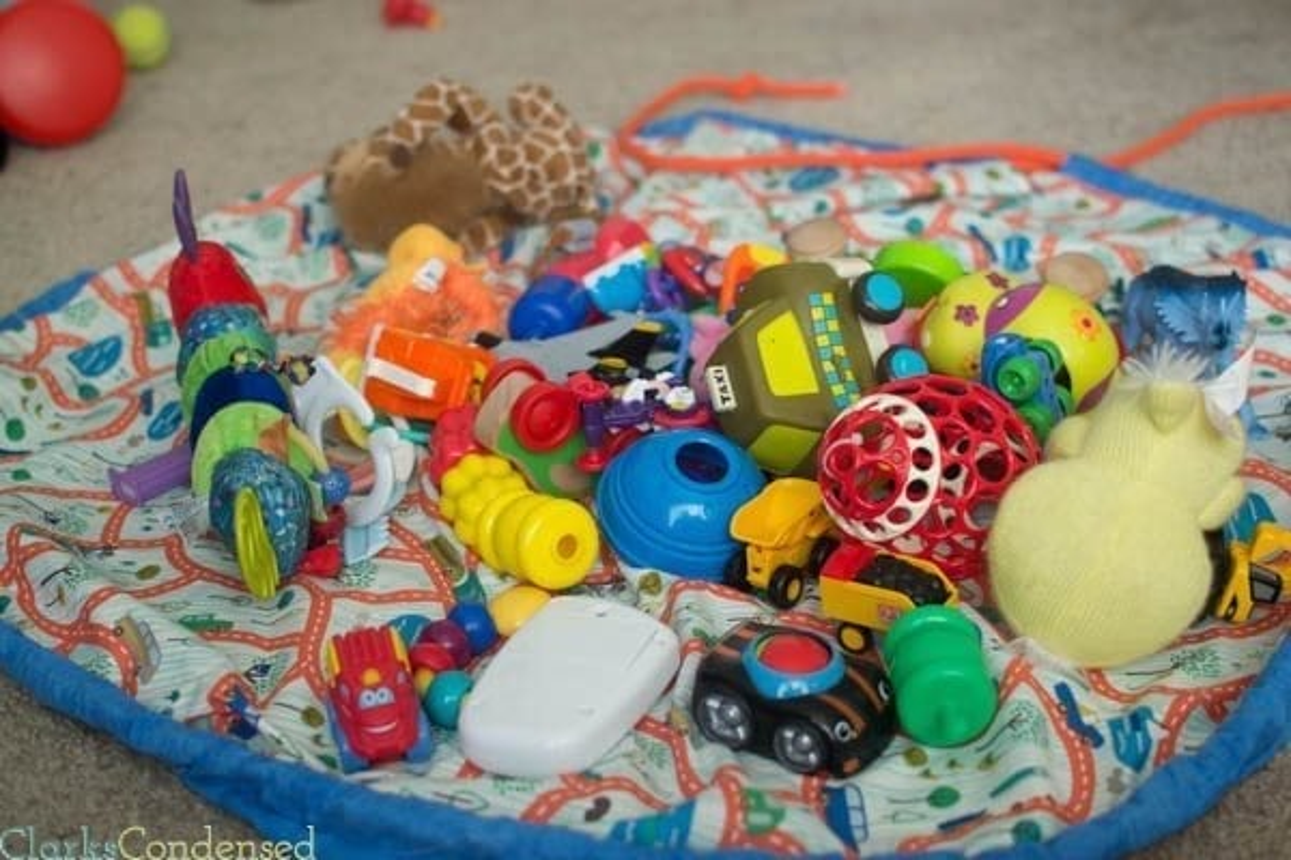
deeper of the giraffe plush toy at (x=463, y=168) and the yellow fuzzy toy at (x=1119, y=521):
the giraffe plush toy
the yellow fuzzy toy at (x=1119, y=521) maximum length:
0.16 metres
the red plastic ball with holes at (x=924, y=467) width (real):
0.11 metres
